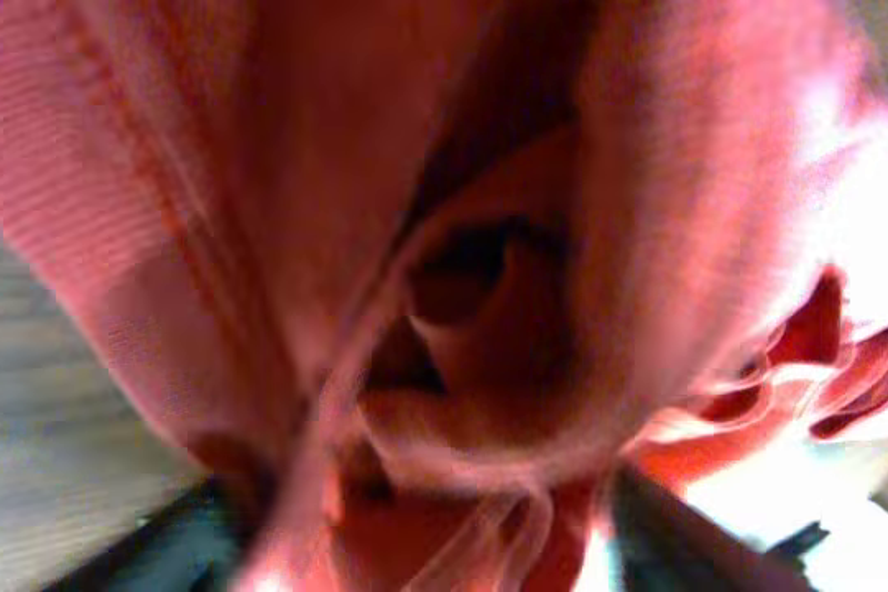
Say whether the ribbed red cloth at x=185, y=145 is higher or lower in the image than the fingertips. higher
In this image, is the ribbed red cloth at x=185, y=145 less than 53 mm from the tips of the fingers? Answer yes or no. no
